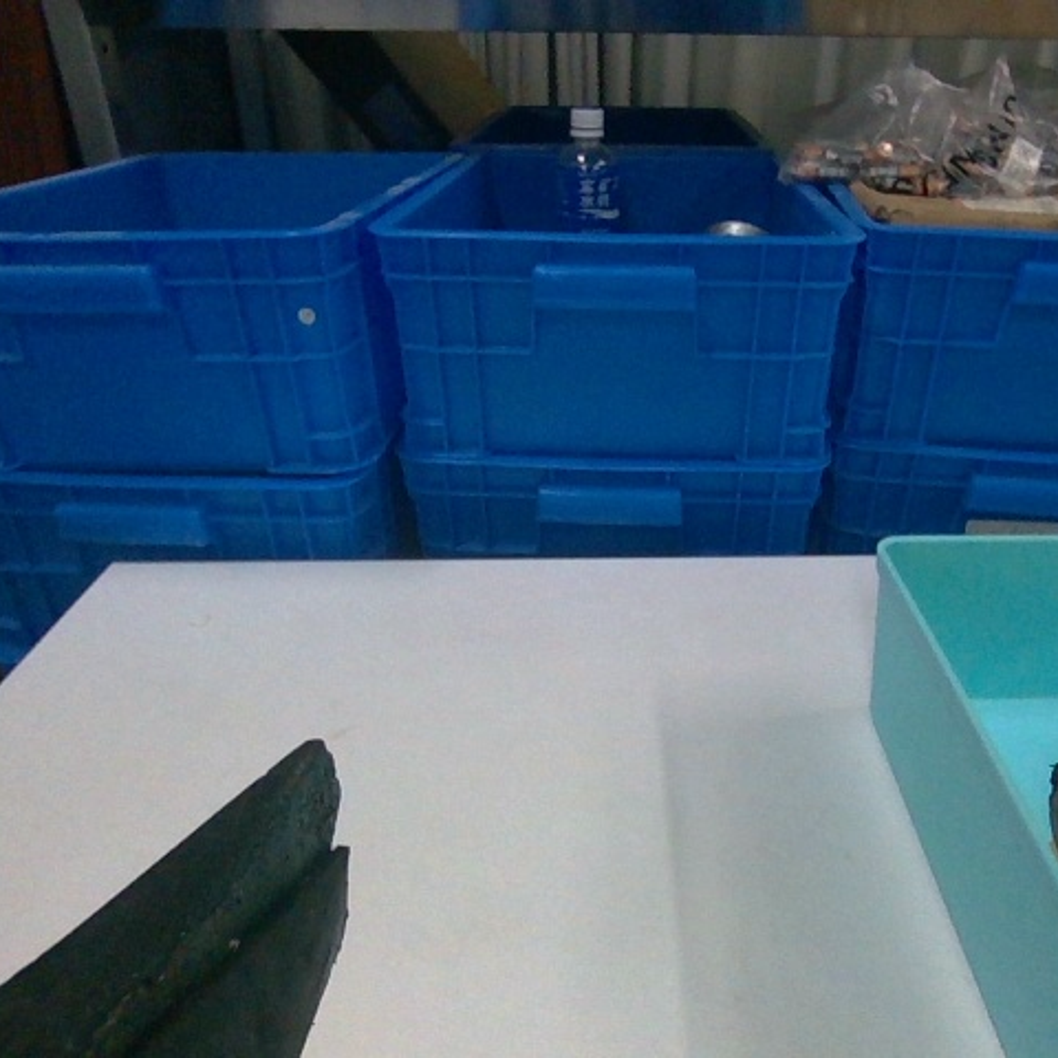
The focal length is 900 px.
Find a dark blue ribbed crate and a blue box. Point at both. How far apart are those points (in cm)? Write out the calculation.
Dark blue ribbed crate: pixel (40, 534), depth ≈ 61.6 cm
Blue box: pixel (662, 340), depth ≈ 58.3 cm
Gap across the image ≈ 44.8 cm
Depth gap = 61.6 - 58.3 = 3.3 cm
Total distance = √(gap across the image² + depth gap²) = √(44.8² + 3.3²) = 44.9 cm
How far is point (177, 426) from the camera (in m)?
0.58
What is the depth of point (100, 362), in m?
0.55
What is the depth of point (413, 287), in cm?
56.8
